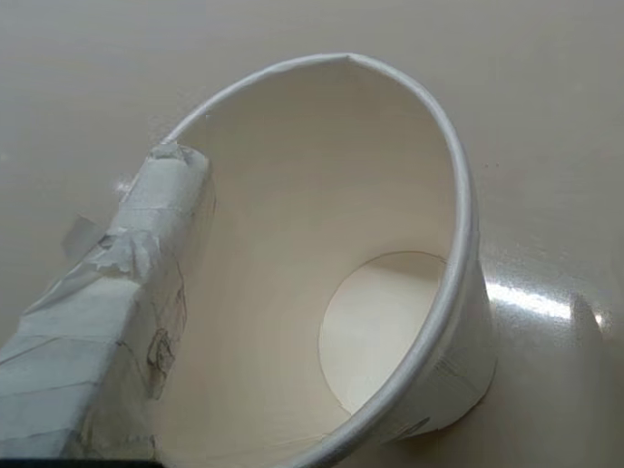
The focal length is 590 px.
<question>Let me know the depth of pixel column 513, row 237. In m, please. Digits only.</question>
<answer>0.180</answer>
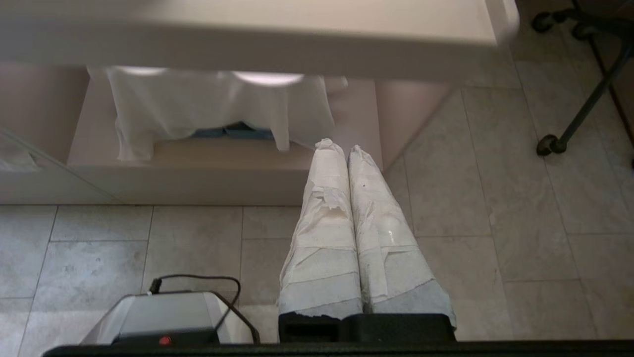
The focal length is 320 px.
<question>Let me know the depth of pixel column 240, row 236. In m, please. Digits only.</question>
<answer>1.198</answer>
